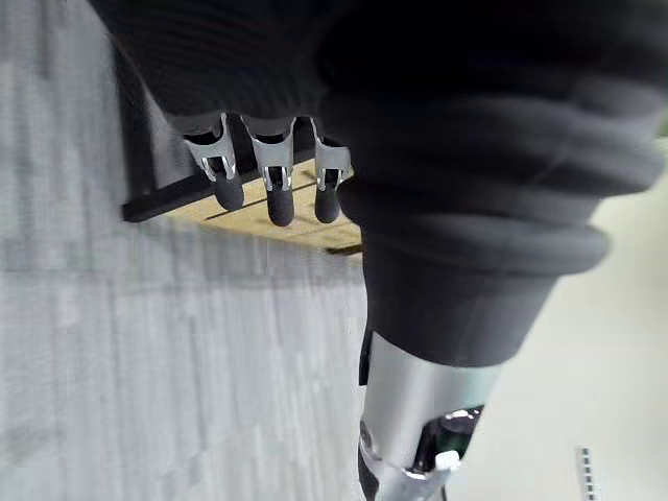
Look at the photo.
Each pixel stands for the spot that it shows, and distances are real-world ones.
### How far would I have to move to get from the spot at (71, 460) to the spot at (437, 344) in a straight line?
roughly 783 mm

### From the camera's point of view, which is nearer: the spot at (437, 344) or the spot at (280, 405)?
Closer: the spot at (437, 344)

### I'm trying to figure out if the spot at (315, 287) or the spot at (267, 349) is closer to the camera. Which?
The closer one is the spot at (267, 349).

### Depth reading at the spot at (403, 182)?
That's 54 mm.

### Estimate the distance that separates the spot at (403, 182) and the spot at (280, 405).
Around 1101 mm, point to point.

